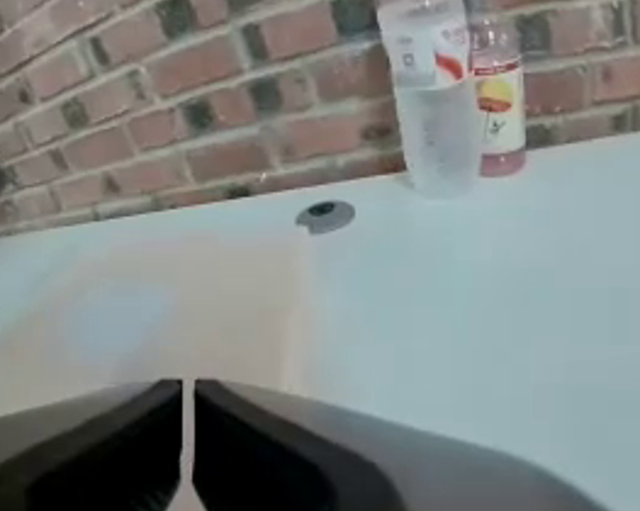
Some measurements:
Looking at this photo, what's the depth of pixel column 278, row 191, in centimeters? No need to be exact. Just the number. 46
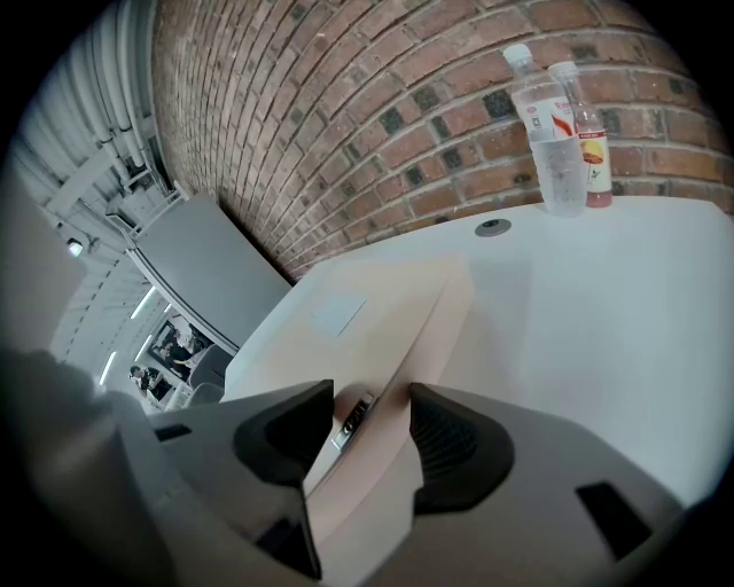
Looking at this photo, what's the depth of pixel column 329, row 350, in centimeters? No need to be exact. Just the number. 13
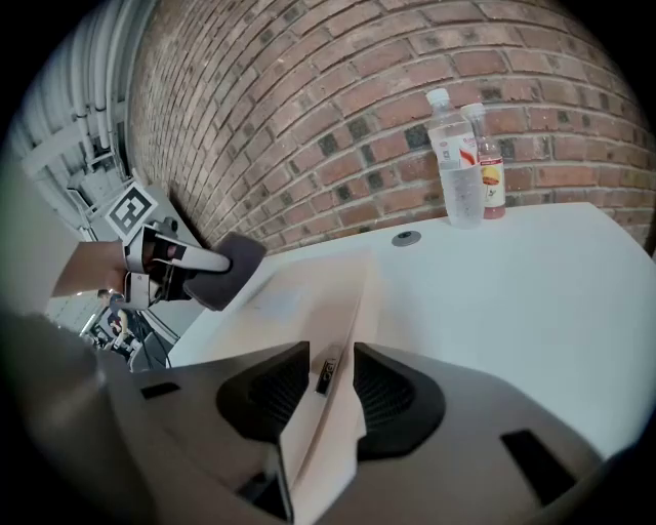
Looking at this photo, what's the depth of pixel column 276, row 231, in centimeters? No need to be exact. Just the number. 56
